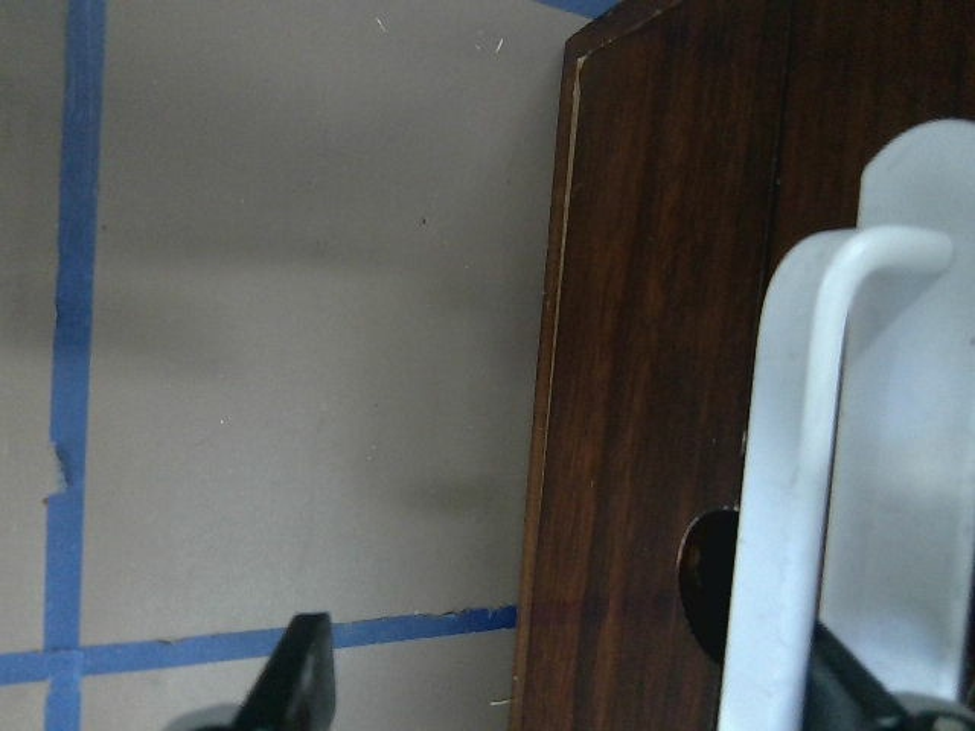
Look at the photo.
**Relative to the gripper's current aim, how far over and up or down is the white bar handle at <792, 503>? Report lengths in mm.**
Move 41mm right and 38mm up.

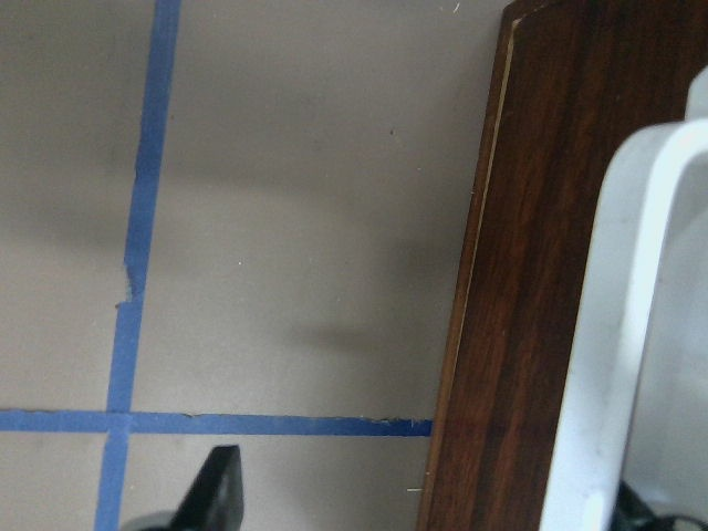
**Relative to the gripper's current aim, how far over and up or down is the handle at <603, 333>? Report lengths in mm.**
Move 44mm right and 48mm up.

